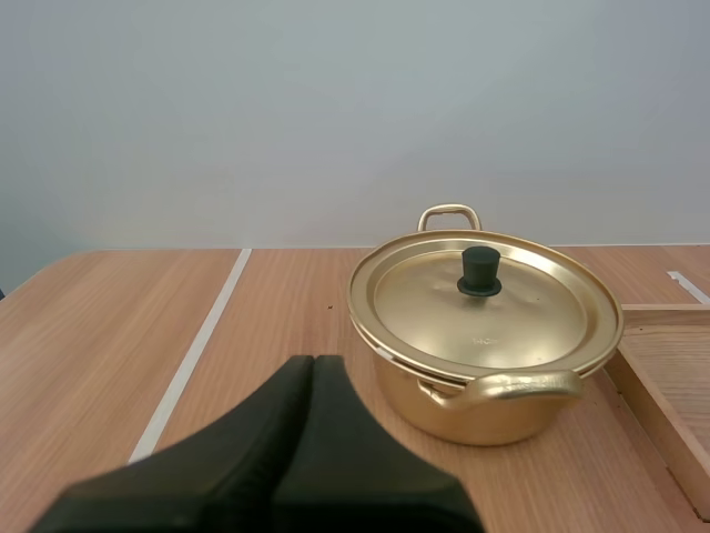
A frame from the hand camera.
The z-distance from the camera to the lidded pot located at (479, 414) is 0.232 m.
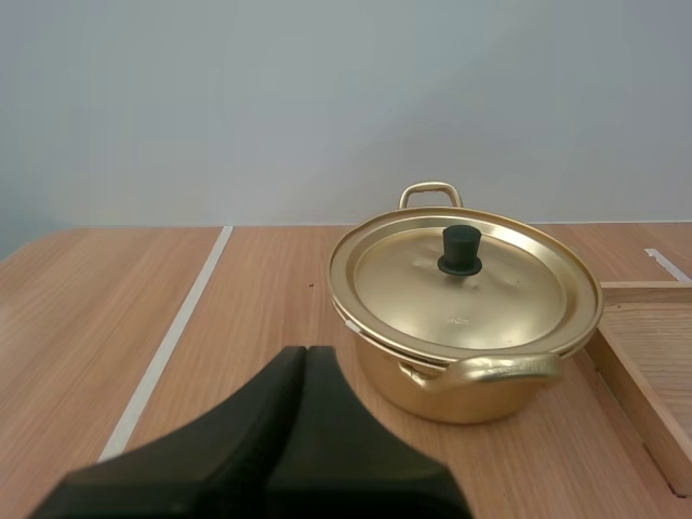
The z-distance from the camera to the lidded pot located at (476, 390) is 0.221 m.
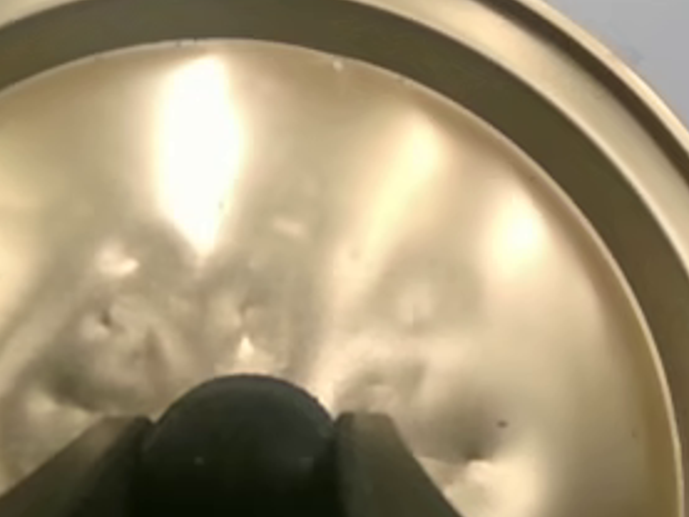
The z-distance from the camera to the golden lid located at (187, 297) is 0.152 m.
